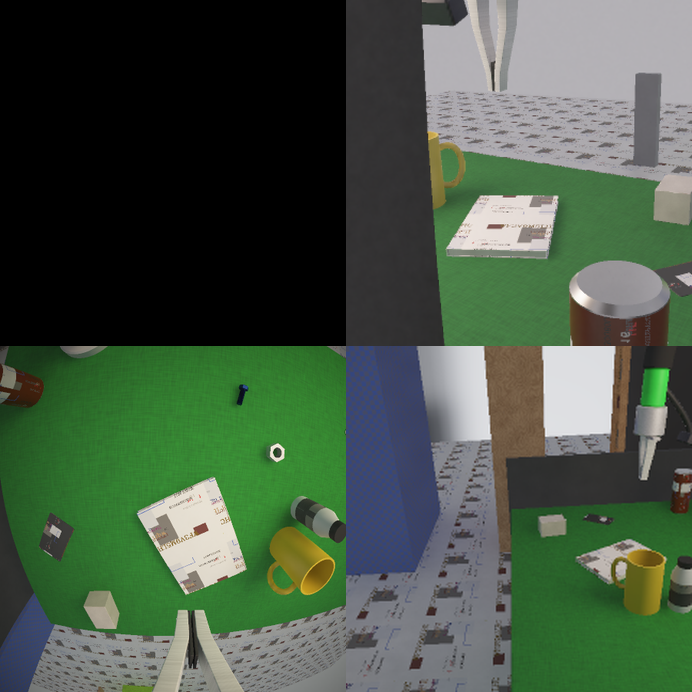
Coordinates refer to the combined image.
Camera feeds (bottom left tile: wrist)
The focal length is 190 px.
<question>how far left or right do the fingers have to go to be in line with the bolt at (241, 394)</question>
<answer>82 millimeters to the right, approximately.</answer>
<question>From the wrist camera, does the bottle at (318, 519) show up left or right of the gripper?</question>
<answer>The answer is right.</answer>
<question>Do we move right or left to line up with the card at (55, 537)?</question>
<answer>Left.</answer>
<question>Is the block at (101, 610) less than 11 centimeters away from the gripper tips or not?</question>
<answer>No</answer>
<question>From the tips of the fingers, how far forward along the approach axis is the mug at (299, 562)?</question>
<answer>123 millimeters ahead.</answer>
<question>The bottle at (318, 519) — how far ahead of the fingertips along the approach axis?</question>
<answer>132 millimeters more.</answer>
